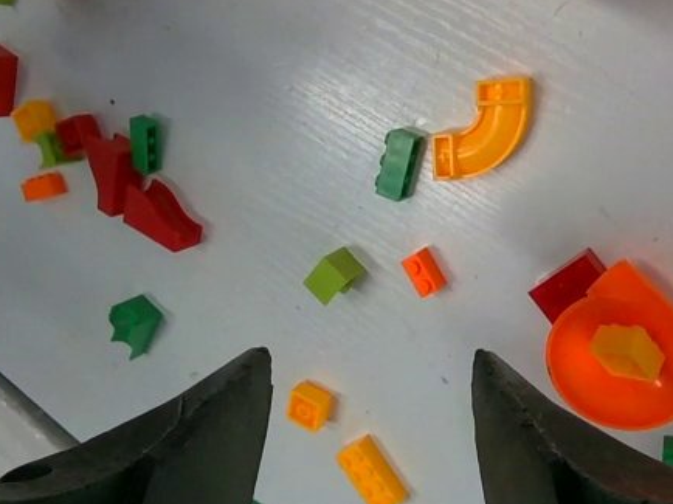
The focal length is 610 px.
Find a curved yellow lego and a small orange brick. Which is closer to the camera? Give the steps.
Curved yellow lego: at (469, 152), depth ~ 20.3 cm
Small orange brick: at (421, 267), depth ~ 22.3 cm
Compare the depths: 20.3 < 22.3
Closer: curved yellow lego
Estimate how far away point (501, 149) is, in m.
0.197
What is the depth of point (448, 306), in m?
0.232
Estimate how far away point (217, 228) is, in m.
0.270
